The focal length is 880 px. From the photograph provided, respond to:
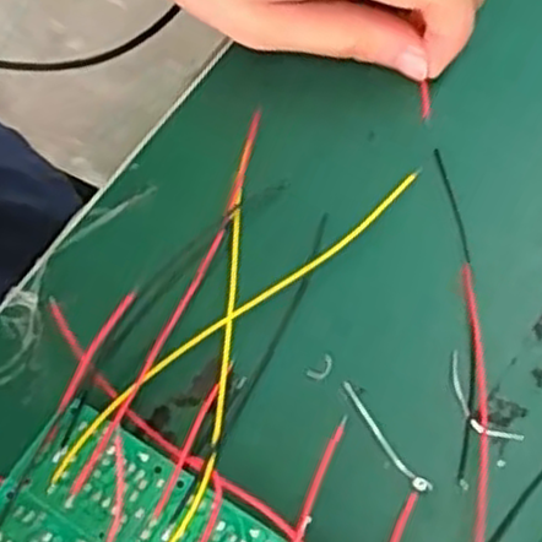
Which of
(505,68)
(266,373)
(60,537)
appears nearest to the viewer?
(60,537)

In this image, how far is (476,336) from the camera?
24.9cm

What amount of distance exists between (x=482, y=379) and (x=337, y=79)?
4.14 inches

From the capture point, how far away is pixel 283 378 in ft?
0.821

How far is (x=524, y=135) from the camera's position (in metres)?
0.271

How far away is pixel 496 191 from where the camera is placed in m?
0.265

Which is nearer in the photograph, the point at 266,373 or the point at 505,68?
the point at 266,373

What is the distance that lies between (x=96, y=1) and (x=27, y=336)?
3.573 feet

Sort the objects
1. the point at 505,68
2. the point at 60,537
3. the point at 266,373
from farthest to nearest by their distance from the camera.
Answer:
1. the point at 505,68
2. the point at 266,373
3. the point at 60,537

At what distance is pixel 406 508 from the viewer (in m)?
0.235

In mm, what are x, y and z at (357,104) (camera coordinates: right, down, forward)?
(27, -52, 277)

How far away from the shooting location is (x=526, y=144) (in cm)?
27.0

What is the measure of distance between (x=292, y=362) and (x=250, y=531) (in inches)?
1.95

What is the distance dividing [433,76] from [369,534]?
139 mm

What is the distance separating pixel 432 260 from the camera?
258mm

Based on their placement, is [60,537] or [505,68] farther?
[505,68]

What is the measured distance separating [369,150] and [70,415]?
0.383 ft

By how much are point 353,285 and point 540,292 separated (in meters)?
0.055

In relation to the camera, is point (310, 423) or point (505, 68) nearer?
point (310, 423)

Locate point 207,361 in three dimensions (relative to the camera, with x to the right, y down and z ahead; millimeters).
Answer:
(-18, 26, 254)

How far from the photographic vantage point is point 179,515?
22.7 centimetres

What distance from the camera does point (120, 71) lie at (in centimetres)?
109.6

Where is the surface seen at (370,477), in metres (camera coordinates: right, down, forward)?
(0.027, 0.056, 0.239)
